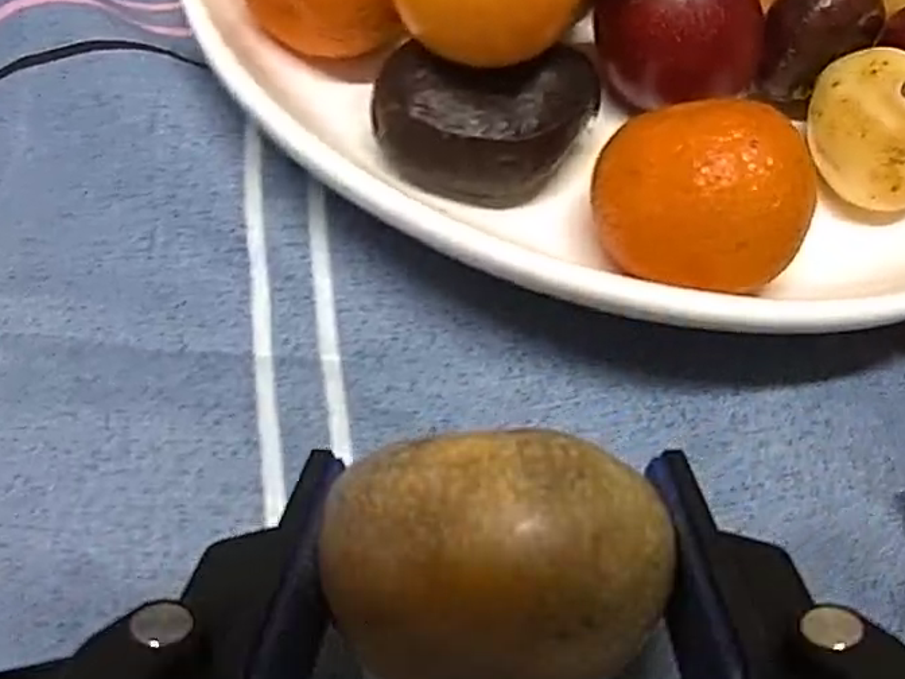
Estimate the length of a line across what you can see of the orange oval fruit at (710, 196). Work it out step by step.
Physical size ≈ 4.3 cm
Edges: (591, 196), (816, 196)
Size in the image = 816 - 591 = 225 px
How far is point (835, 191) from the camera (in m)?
0.20
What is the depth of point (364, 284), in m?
0.17
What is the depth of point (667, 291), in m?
0.13
